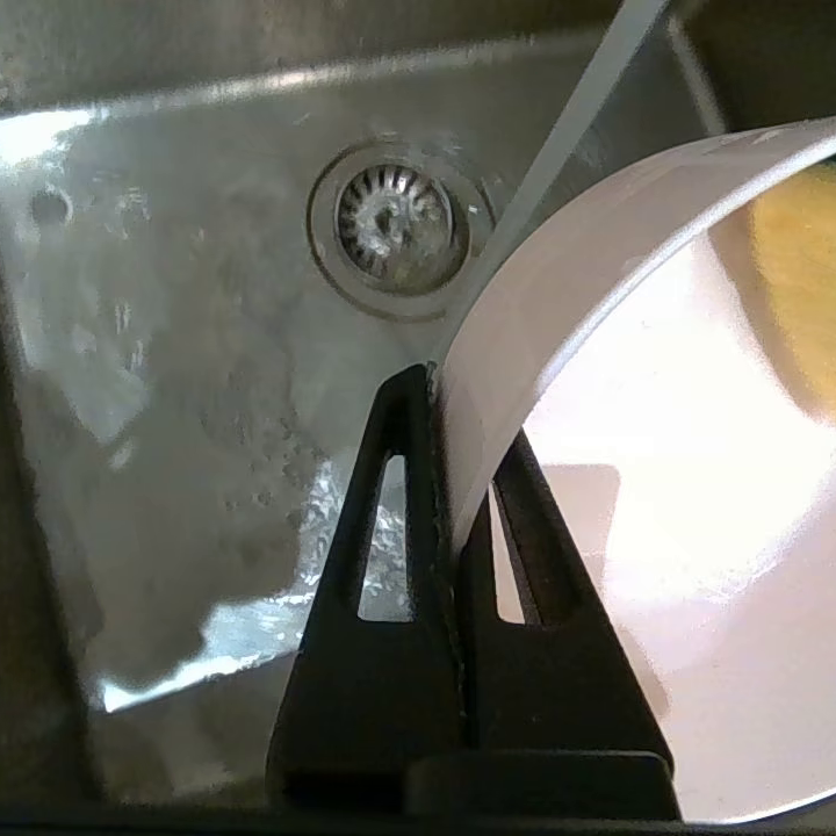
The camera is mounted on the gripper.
Ignore everything else; how wide is the drain at (400, 213) in centimetres? 9.8 cm.
camera to the drain at (400, 213) distance pls
Answer in centimetres. 45.0 cm.
